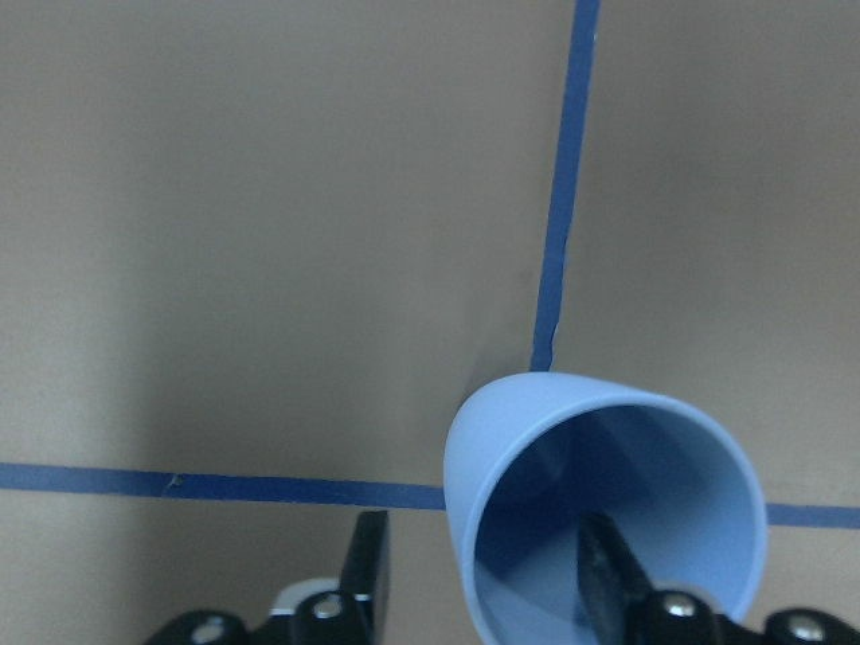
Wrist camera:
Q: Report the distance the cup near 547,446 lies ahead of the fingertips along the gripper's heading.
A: 3.8 inches.
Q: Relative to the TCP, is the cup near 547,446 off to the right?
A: Yes.
